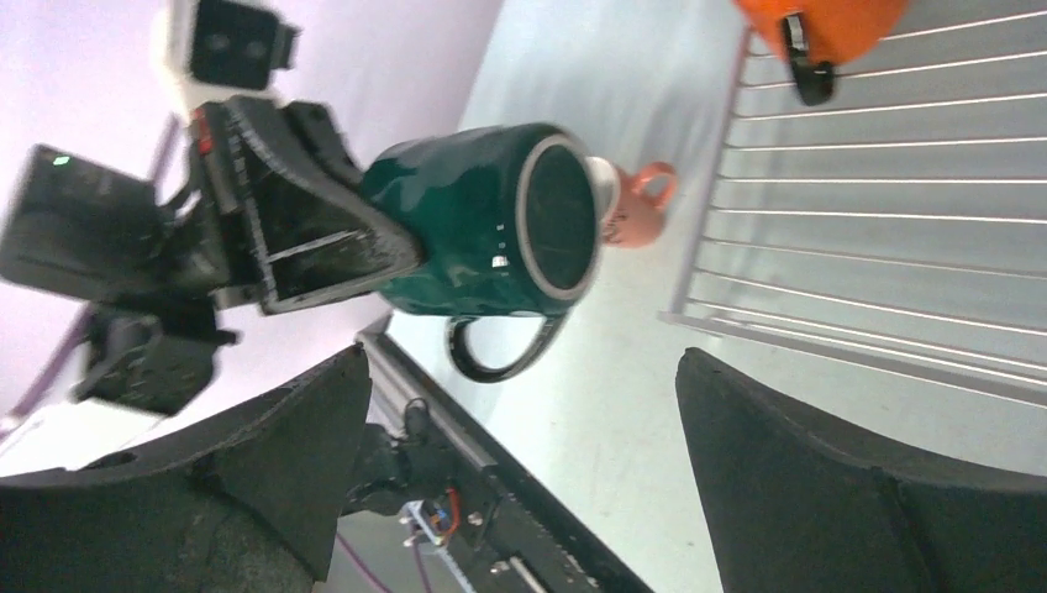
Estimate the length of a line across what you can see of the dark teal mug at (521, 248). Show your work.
Physical span: about 7.8 cm
Edges: (419, 268), (599, 234)
Span in pixels = sqrt((599 - 419)^2 + (268 - 234)^2) = 183 px
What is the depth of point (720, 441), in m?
0.115
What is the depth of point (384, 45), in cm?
72.4
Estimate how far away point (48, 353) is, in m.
0.610
